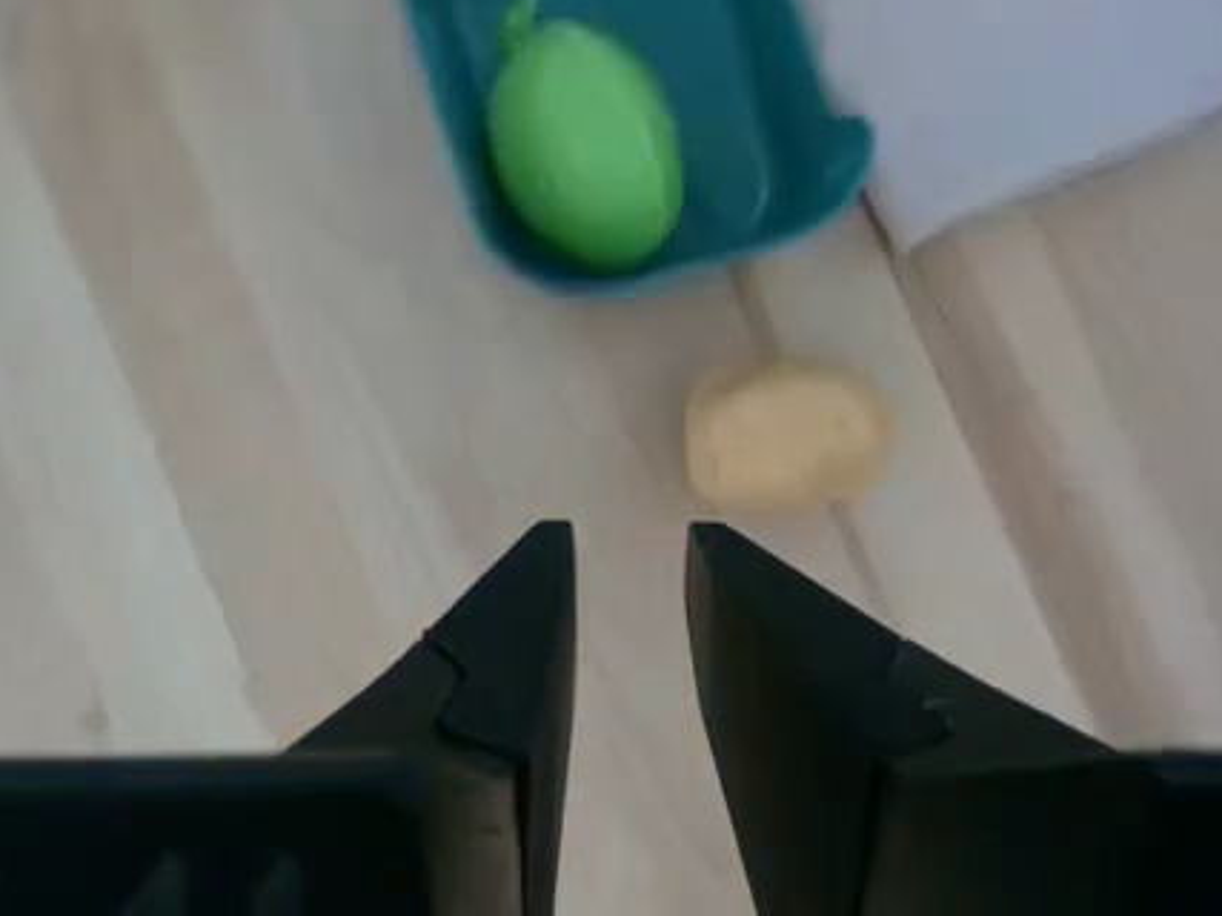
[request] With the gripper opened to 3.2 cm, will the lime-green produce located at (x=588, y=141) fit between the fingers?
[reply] No.
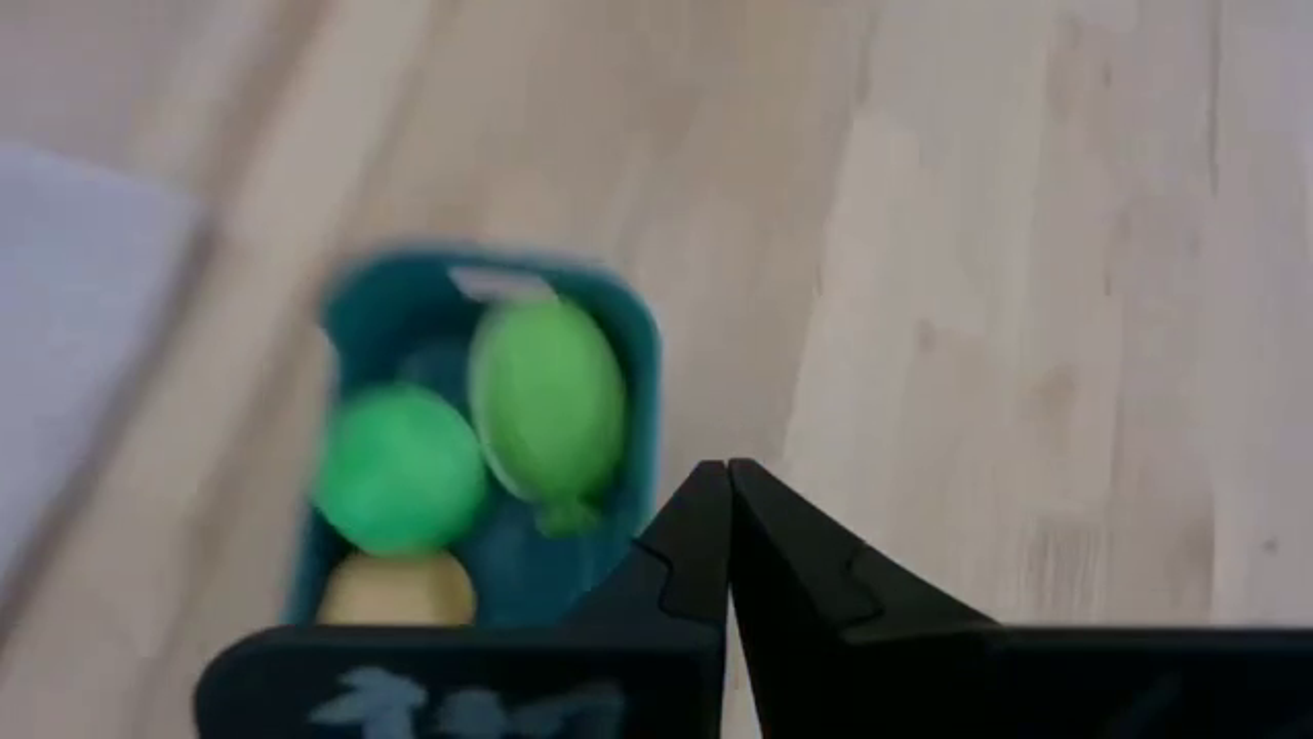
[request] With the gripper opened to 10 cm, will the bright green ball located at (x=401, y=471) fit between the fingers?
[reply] Yes.
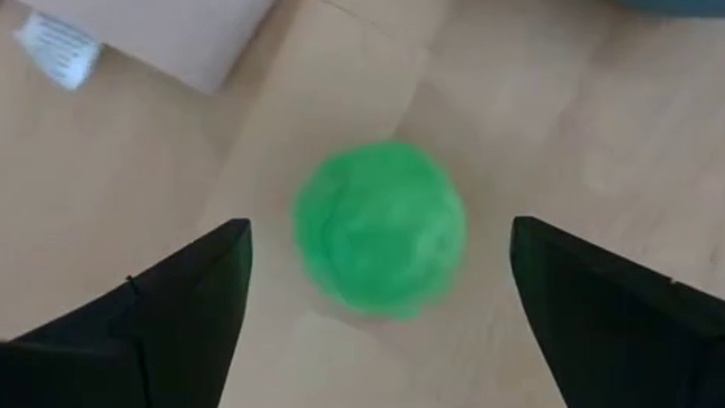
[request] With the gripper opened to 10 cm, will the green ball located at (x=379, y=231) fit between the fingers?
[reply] Yes.
